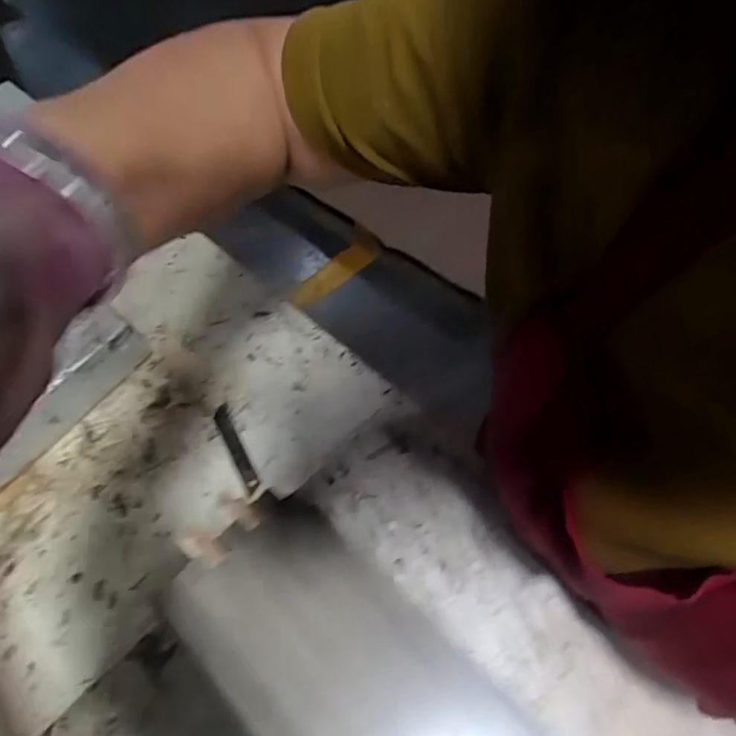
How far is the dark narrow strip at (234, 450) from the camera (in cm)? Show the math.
Endpoints: (218, 407), (255, 492)
True size ≈ 9.1 cm
Size in pixels = √((255 − 218)² + (492 − 407)²) = 93 px
Focal length ≈ 520 px
Depth = focal length × true size ÷ size in pixels = 520 × 9.1 ÷ 93 = 50.9 cm
